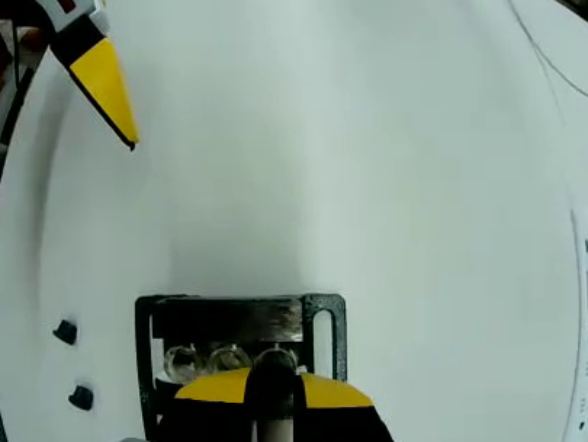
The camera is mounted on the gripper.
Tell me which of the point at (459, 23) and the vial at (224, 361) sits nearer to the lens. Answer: The vial at (224, 361).
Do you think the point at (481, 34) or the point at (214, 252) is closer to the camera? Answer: The point at (214, 252).
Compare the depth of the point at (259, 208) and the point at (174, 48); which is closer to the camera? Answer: The point at (259, 208).
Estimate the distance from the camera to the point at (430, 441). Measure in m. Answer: About 0.169 m.
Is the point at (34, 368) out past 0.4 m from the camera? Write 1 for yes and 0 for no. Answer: 0
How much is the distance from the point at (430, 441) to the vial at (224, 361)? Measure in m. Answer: About 0.171 m.
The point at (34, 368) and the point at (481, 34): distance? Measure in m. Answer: About 0.561 m.
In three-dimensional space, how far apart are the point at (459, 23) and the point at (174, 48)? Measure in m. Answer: About 0.308 m.
